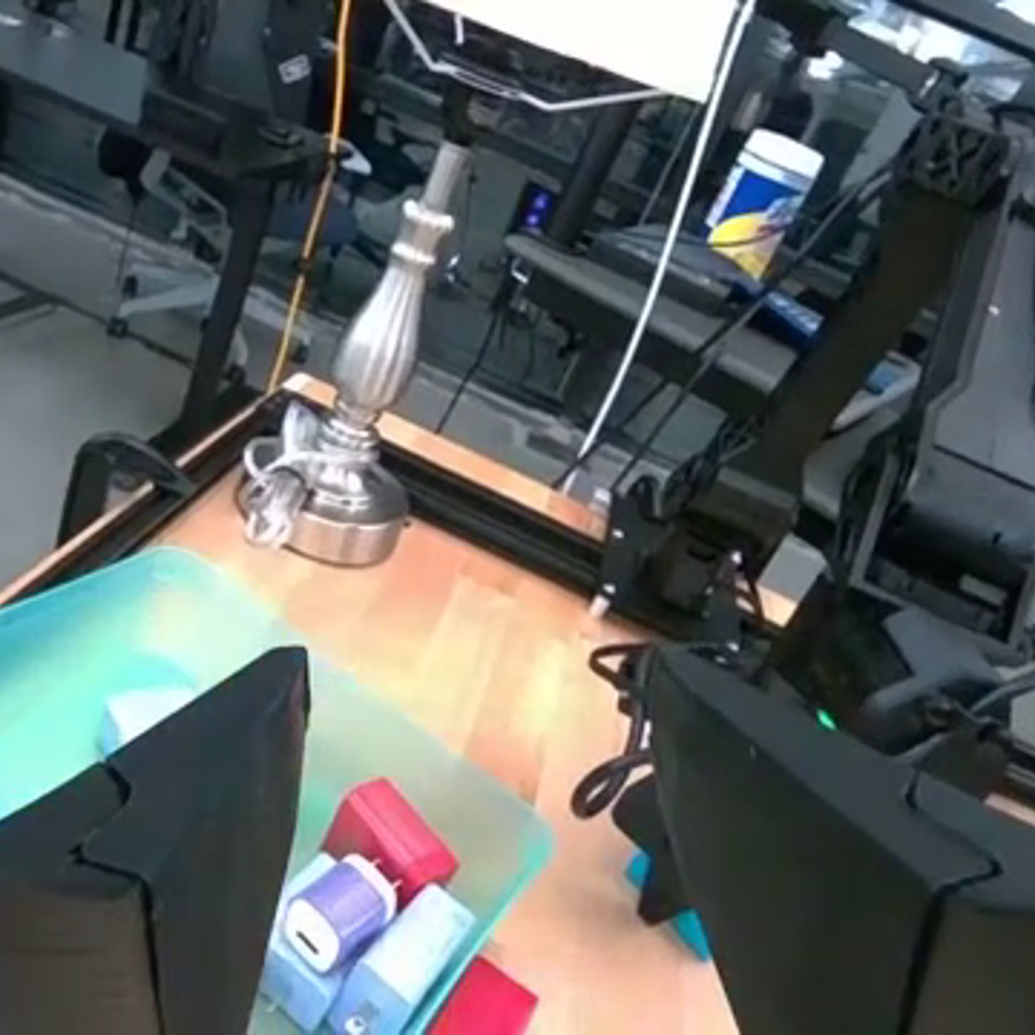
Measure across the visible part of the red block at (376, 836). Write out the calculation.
Actual size ≈ 5.2 cm
Endpoints: (342, 802), (425, 885)
Size in pixels = sqrt((425 - 342)^2 + (885 - 802)^2) = 117 px
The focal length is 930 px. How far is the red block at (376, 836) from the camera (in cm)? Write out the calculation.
Depth = focal length * actual size / size in pixels = 930 * 5.2 / 117 = 41.3 cm
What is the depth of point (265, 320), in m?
3.156
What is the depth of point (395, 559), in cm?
70.7
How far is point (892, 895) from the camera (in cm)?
6.2
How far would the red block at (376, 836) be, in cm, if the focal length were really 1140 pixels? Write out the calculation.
Depth = focal length * actual size / size in pixels = 1140 * 5.2 / 117 = 50.7 cm
